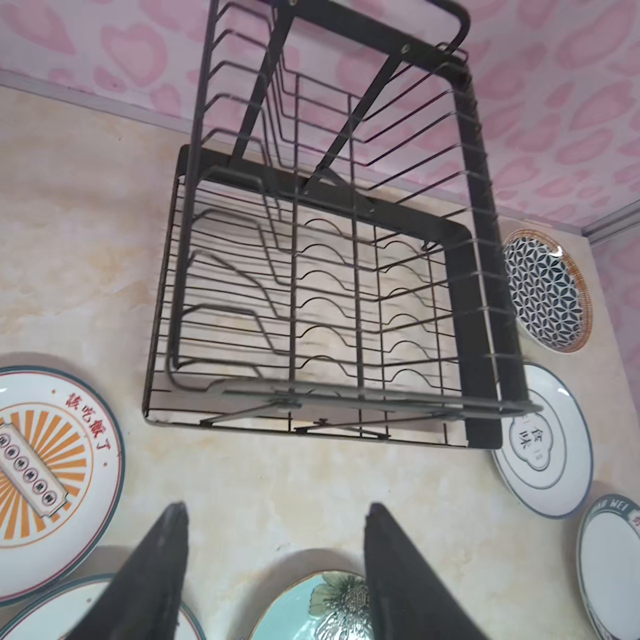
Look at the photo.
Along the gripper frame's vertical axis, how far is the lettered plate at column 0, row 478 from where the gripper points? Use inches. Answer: 6.6 down
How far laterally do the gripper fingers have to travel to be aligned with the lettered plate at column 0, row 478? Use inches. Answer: 9.4 to the left
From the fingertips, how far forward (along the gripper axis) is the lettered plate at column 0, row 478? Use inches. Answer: 6.2
